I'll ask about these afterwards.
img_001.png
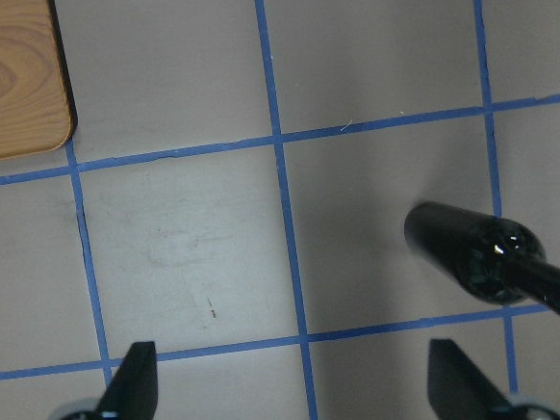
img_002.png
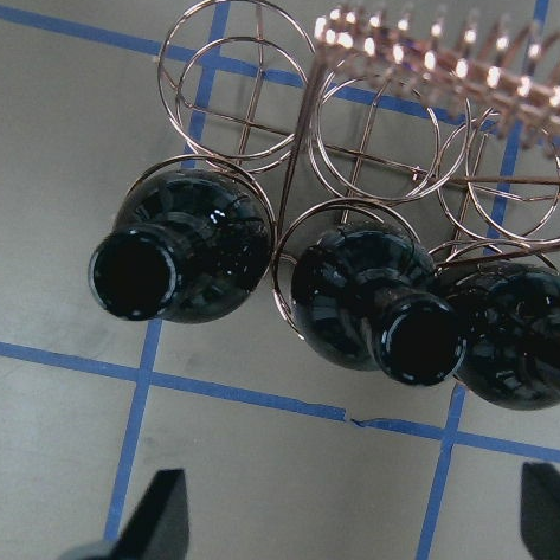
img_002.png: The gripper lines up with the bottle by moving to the left.
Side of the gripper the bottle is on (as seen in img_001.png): right
